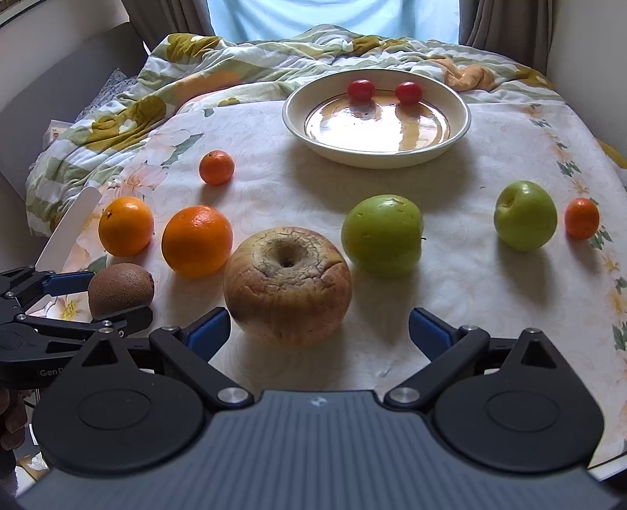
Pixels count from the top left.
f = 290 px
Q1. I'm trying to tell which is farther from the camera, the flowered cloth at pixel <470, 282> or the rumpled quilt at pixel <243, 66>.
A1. The rumpled quilt

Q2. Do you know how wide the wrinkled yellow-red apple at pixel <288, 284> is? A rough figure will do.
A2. ~7 cm

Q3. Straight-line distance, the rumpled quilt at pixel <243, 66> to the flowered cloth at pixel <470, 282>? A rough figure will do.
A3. ~93 cm

